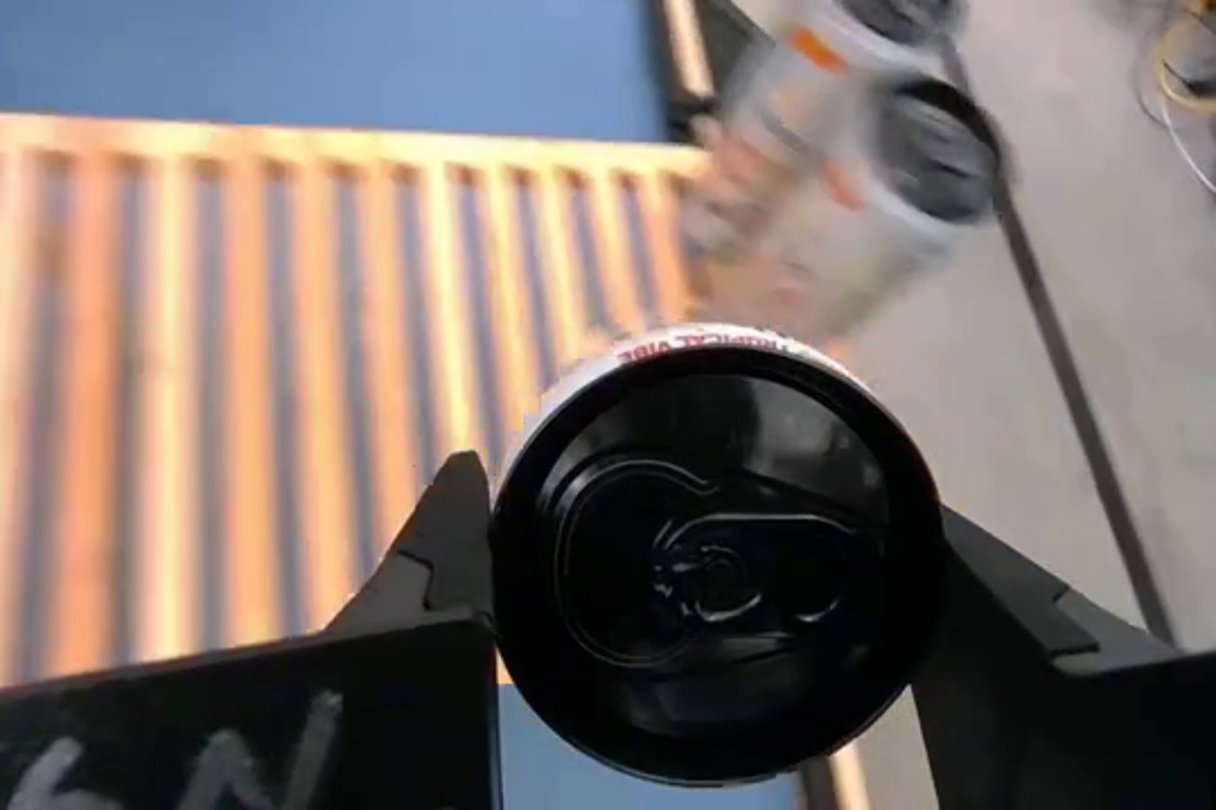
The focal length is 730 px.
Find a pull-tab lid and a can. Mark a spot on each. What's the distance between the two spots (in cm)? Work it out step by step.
Pull-tab lid: pixel (720, 538), depth ≈ 9.0 cm
Can: pixel (876, 215), depth ≈ 22.5 cm
Gap in the image plane ≈ 9.4 cm
Depth gap = 22.5 - 9.0 = 13.5 cm
Total distance = √(gap in the image plane² + depth gap²) = √(9.4² + 13.5²) = 16.5 cm
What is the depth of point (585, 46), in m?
0.599
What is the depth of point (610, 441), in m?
0.088
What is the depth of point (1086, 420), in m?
1.635
